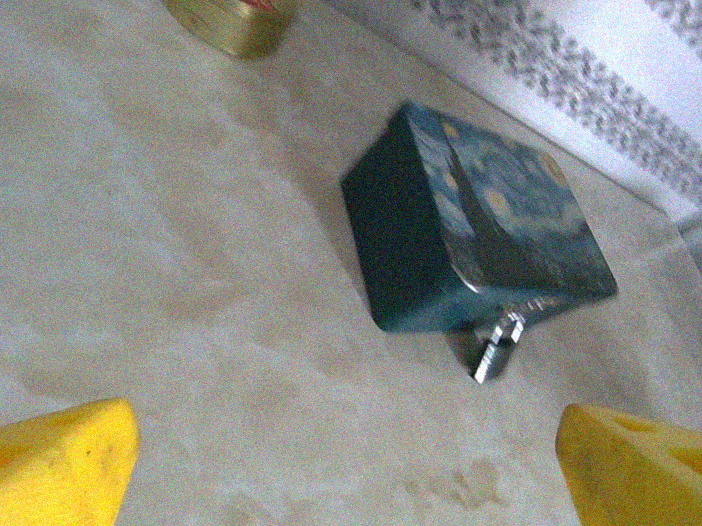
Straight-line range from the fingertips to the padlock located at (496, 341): 21.1 cm.
